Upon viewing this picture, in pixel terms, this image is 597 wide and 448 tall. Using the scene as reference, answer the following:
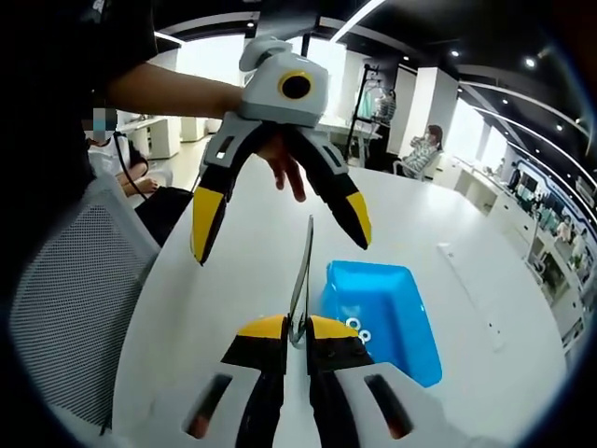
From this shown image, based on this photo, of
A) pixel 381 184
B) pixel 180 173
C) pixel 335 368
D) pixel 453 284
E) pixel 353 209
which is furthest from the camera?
pixel 180 173

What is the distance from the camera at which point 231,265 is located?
0.903 feet

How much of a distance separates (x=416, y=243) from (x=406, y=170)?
170.6 centimetres

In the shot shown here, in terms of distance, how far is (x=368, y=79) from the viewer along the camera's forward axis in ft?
4.55

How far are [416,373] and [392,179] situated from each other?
691 millimetres

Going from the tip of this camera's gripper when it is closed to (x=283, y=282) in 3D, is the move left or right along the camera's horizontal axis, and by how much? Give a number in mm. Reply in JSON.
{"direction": "left", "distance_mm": 27}

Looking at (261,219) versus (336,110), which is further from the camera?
(336,110)

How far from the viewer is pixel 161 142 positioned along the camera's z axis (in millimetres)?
2382

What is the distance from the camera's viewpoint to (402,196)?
0.58m

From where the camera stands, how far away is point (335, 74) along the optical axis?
290.7 cm

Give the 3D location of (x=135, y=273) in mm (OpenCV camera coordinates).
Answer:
(-250, 69, 217)

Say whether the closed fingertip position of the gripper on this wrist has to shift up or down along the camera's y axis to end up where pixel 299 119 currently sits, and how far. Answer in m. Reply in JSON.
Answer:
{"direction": "up", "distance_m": 0.161}

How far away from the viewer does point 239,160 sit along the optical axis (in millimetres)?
142

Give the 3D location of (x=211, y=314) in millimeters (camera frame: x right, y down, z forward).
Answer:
(-108, 105, 208)

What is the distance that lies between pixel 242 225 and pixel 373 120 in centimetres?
178.6

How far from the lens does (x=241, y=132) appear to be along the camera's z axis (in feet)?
0.46

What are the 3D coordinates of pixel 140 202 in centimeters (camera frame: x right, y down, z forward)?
(-68.5, -11.3, 63.8)

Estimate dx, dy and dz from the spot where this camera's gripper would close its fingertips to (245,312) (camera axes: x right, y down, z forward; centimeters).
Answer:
(-7.0, 4.1, 9.5)

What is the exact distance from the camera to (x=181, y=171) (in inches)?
85.11

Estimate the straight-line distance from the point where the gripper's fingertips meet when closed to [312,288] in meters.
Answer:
0.14

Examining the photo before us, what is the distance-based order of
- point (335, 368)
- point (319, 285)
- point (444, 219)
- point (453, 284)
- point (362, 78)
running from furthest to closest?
point (362, 78)
point (444, 219)
point (453, 284)
point (319, 285)
point (335, 368)

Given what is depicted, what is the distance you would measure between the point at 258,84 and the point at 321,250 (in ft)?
0.87

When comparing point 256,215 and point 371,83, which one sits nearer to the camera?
point 256,215

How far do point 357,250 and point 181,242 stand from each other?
30.9 cm

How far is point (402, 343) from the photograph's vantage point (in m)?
0.20

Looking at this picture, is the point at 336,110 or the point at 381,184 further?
the point at 336,110

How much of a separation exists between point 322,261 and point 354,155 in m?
2.22
